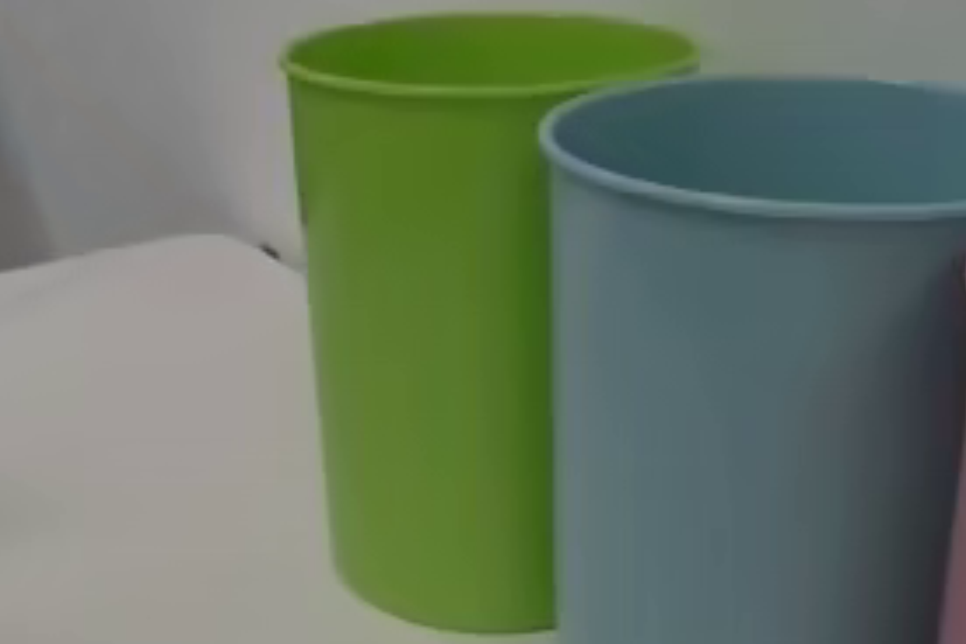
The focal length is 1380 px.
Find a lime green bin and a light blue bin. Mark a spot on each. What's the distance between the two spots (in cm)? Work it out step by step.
Lime green bin: pixel (421, 180), depth ≈ 47.9 cm
Light blue bin: pixel (764, 358), depth ≈ 35.4 cm
Difference in the image plane ≈ 11.4 cm
Depth difference = 47.9 − 35.4 = 12.5 cm
Distance = √(difference in the image plane² + depth difference²) = √(11.4² + 12.5²) = 16.9 cm
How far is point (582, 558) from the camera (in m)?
0.434
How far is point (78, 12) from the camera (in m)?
1.261
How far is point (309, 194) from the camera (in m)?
0.522
